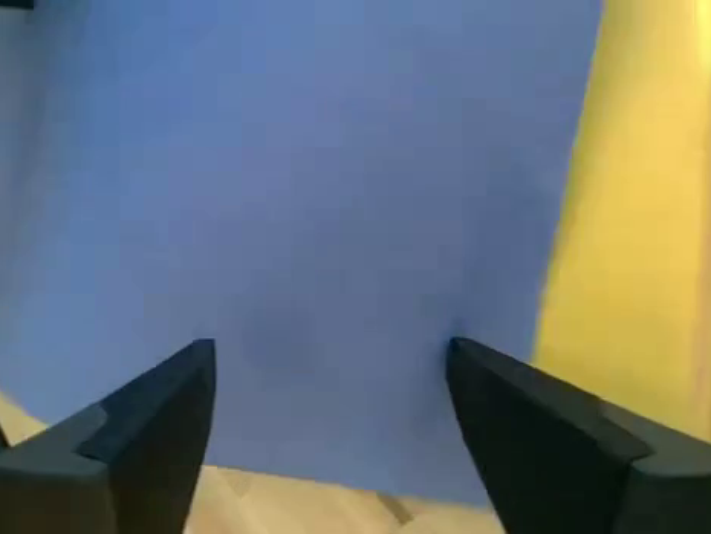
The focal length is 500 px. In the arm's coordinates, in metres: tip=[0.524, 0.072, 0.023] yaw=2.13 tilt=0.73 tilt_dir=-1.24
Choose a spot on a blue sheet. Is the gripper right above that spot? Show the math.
Blue sheet: at (282, 161)
Spot straight below the gripper: (404, 332)
Offset right in the image: about -0.043 m
Offset up in the image: about 0.044 m
Image right, in the arm's axes = (cos(yaw), sin(yaw)) = (cos(2.13), sin(2.13)) = (-0.531, 0.848)
Image up, in the arm's axes = (-sin(yaw), cos(yaw)) = (-0.848, -0.531)
Move = offset right * image right + offset up * image up = -0.043 * (-0.531, 0.848) + 0.044 * (-0.848, -0.531) = (-0.014, -0.060) m
Goal = tip + move = (0.524, 0.072) + (-0.014, -0.060) = (0.510, 0.012) m
Distance to move = sqrt((-0.014)^2 + (-0.060)^2) = 0.062 m
Lined up (within 0.02 m)? 0.062 >= 0.02, so no
